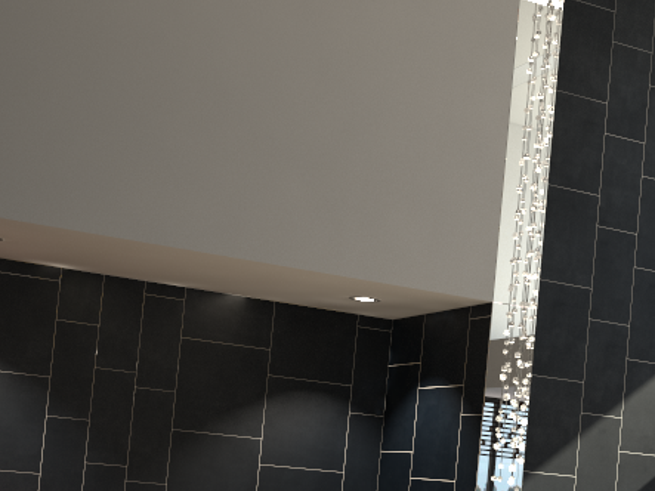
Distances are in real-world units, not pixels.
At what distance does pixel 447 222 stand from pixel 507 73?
967 millimetres

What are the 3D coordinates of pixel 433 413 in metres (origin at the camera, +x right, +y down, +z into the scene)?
(0.65, 1.02, 7.65)

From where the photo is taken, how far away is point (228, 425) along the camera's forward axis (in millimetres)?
7867

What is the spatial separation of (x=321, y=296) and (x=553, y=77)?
187 cm

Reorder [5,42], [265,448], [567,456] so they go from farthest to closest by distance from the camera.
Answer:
[265,448] > [567,456] > [5,42]

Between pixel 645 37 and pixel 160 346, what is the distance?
11.4 ft

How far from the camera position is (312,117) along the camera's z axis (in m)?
6.94

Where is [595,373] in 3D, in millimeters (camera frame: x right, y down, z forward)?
(1586, 754, 7448)

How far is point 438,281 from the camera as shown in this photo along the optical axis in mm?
7107

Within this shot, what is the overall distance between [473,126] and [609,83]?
3.28 feet

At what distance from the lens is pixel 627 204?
7.68m

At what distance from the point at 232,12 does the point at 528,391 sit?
262 centimetres

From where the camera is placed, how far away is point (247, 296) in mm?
8025

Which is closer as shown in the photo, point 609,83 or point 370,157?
point 370,157

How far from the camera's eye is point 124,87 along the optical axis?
655 cm

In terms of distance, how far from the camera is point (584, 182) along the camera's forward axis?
7.58m

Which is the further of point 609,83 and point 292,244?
point 609,83

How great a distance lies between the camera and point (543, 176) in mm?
7471

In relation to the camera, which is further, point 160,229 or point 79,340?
point 79,340

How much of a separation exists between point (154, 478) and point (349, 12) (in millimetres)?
2929

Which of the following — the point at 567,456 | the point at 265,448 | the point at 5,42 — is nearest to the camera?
the point at 5,42

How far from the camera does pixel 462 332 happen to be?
24.6 ft

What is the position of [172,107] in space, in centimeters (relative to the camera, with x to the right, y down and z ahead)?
(-77, -67, 664)
